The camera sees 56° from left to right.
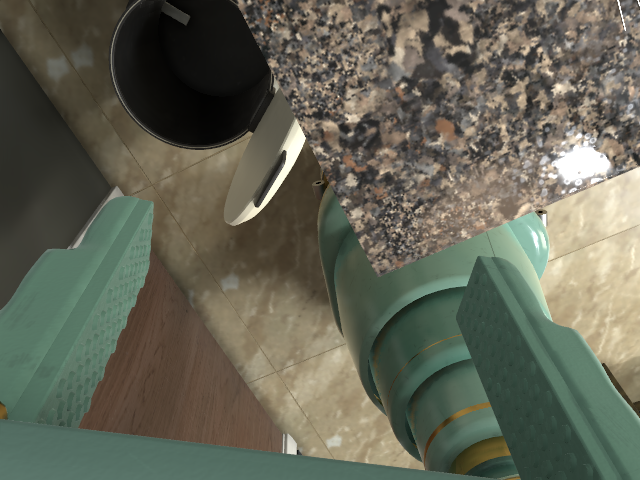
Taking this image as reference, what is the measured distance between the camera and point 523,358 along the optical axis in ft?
0.394

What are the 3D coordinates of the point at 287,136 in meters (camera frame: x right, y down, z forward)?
(-0.038, -0.123, 0.712)

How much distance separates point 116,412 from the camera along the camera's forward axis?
1041 millimetres

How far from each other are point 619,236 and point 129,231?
1.531 metres

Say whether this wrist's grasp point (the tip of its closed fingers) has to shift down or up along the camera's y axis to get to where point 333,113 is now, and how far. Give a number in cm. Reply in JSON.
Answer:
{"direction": "up", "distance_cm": 8.4}

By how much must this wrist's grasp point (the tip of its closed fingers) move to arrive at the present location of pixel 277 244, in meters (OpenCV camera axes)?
(-0.100, 0.005, 1.286)

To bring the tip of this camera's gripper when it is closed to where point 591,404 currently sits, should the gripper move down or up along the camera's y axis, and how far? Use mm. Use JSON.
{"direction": "down", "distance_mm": 23}

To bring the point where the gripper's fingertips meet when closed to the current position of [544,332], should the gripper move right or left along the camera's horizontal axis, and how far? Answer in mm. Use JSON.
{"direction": "right", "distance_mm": 47}

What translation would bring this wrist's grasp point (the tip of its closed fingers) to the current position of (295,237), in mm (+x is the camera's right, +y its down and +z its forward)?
(-57, -12, 1279)

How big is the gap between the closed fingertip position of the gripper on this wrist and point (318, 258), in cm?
130.7

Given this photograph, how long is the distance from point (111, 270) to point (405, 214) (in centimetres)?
30.8

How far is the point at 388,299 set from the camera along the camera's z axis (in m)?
0.906

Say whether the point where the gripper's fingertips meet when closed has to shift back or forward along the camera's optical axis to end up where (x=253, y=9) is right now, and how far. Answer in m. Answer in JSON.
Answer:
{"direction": "forward", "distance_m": 0.190}

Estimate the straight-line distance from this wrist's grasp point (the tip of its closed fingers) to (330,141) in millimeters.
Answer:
237

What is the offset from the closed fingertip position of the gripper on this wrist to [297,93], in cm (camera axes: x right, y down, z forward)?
(-1.2, -9.5, 21.2)

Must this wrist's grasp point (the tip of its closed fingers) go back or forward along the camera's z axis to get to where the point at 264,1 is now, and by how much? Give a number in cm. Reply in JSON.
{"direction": "forward", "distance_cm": 18.8}

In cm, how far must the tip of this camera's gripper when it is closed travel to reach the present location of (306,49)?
23.3

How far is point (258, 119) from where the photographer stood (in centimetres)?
93.1

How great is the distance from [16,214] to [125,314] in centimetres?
99.4

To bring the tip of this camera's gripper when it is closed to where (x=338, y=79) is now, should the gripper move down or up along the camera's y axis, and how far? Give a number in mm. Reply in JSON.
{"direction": "up", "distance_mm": 102}
